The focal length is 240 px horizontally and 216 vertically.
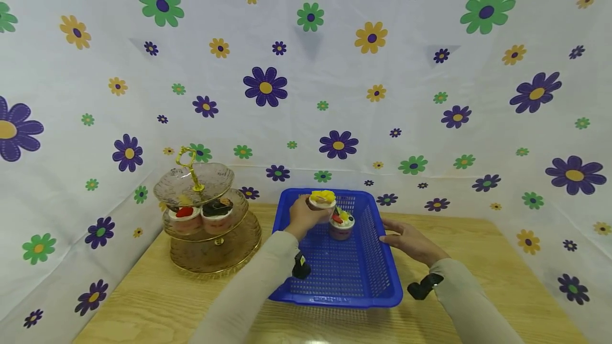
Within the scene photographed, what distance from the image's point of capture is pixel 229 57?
0.487 m

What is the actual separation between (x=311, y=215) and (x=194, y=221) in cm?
26.7

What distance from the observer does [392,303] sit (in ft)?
1.385

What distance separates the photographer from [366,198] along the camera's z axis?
0.685m

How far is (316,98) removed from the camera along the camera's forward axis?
529 millimetres

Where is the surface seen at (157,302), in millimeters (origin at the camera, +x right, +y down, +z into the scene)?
(-320, 316, 511)

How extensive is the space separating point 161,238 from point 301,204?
42.3 cm

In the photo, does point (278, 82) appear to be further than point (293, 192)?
No

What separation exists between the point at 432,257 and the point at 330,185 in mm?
332

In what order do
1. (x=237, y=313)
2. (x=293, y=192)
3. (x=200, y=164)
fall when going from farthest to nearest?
(x=293, y=192), (x=200, y=164), (x=237, y=313)

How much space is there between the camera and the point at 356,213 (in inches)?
27.37

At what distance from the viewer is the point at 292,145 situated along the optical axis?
2.029 feet

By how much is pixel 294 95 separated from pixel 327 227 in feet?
1.373

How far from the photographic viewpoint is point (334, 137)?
594 millimetres

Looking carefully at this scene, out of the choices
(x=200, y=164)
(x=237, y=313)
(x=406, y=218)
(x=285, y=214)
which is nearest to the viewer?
(x=237, y=313)

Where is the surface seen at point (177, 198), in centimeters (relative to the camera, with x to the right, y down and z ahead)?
(-27.2, 6.3, 50.2)

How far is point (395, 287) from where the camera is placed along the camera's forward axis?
17.65 inches

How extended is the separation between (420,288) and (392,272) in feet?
0.182

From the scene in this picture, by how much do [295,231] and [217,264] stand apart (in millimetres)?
276

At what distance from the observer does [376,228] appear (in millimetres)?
580

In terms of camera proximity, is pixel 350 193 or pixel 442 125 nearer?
pixel 442 125

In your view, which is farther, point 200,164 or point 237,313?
point 200,164

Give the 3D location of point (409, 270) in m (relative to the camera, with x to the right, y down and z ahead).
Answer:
(0.264, 0.277, 0.595)
